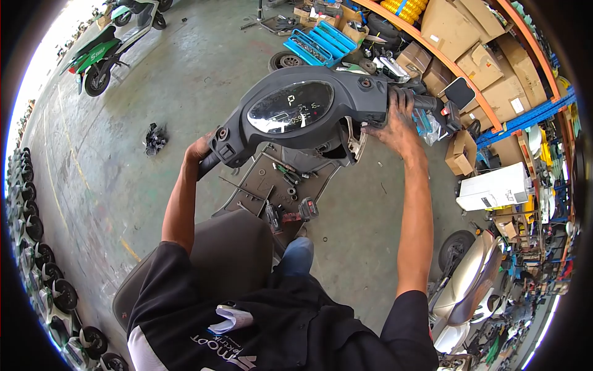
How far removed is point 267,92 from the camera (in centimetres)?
37.4

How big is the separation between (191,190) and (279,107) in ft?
0.95

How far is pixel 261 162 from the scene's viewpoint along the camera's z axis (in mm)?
1070

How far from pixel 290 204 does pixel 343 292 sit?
1.00 metres

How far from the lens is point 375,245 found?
5.072ft

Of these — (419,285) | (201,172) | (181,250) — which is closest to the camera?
(419,285)

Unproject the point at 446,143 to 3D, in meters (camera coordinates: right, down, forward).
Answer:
(2.048, -0.551, 1.976)

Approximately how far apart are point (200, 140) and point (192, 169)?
0.08 m

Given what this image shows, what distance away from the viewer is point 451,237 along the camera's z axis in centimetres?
163.3

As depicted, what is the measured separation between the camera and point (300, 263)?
732mm

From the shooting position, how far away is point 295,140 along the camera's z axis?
1.460 ft

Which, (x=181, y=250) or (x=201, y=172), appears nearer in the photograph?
(x=181, y=250)

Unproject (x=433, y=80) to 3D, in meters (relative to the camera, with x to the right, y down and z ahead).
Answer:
(1.920, -1.455, 1.873)

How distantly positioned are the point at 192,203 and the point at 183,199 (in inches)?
1.08

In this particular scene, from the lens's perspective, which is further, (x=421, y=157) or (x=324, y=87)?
(x=324, y=87)

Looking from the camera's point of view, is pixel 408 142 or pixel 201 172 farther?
pixel 201 172

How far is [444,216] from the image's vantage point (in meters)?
1.80

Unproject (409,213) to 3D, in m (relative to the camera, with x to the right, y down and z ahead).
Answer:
(0.224, 0.058, 0.331)

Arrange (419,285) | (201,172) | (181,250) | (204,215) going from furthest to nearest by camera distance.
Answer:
(204,215)
(201,172)
(181,250)
(419,285)

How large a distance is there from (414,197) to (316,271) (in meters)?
1.29

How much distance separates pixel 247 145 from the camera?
43.2 centimetres

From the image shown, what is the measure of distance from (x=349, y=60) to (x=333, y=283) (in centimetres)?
239.1

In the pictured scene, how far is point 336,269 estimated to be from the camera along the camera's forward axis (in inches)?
56.90
